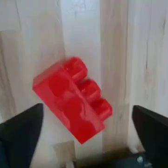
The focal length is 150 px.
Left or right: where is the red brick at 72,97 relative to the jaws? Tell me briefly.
Should be left.
